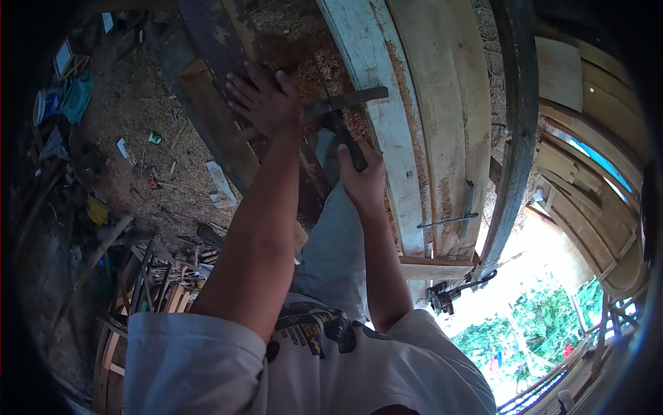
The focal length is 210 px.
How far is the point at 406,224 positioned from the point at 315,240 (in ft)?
1.14

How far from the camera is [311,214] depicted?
0.62 meters

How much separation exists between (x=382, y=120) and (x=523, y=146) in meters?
0.57

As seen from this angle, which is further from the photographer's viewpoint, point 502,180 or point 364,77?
point 502,180

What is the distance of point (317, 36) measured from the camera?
601 mm

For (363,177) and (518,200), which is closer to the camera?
(363,177)

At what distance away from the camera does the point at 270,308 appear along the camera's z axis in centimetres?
18.3

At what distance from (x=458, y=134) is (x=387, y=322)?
0.52 m

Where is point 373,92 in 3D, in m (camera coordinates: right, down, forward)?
(0.083, -0.261, 0.400)

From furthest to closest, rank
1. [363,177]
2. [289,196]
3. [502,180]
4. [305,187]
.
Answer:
[502,180]
[305,187]
[363,177]
[289,196]

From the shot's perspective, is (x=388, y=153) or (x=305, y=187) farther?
(x=305, y=187)

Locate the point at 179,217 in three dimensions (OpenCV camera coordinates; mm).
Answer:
(-1187, 27, 1310)

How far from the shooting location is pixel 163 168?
3.348 ft

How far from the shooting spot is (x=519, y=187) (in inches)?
24.78

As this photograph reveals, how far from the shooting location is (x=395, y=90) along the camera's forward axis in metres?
0.41

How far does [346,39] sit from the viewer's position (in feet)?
1.07

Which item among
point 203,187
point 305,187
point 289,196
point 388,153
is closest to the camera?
point 289,196

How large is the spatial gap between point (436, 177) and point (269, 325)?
0.60 m

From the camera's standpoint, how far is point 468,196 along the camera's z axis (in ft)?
2.00

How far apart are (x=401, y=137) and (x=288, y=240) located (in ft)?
1.32

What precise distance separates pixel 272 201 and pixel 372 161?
0.600ft

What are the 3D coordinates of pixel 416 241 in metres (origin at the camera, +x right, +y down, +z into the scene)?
(0.319, 0.107, 0.779)

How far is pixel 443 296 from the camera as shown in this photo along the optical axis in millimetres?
1069
